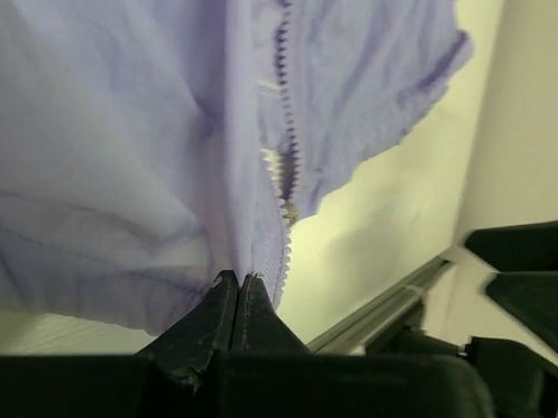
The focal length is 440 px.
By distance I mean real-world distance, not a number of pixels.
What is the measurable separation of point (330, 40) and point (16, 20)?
0.152 metres

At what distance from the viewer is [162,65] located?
143 millimetres

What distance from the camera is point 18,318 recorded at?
11.7 centimetres

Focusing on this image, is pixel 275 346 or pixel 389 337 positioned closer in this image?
pixel 275 346

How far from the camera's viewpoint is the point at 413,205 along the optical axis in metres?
0.443

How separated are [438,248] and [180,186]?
1.661 ft

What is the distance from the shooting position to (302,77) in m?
0.208

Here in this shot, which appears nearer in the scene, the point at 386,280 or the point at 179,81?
the point at 179,81

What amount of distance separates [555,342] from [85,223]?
0.717 feet

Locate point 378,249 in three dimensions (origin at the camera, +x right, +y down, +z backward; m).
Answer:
(0.084, 0.035, -0.377)

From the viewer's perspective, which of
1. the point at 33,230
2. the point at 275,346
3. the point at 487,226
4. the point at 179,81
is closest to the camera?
the point at 275,346

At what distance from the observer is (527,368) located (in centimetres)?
38.9

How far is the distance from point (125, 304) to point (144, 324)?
0.012 meters

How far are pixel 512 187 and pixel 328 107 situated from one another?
1.767 feet

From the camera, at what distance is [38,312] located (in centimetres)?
12.2

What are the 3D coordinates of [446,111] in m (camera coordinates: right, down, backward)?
(0.173, -0.101, -0.472)

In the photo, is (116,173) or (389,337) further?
(389,337)

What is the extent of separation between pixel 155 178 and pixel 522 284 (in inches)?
7.06

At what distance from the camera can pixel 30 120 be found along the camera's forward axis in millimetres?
109

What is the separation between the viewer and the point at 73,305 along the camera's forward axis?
0.131m

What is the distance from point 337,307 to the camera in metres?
0.322

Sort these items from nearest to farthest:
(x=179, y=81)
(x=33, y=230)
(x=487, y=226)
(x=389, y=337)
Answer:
(x=33, y=230)
(x=179, y=81)
(x=389, y=337)
(x=487, y=226)

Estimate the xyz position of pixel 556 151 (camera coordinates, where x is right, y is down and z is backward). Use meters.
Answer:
(0.386, -0.079, -0.635)
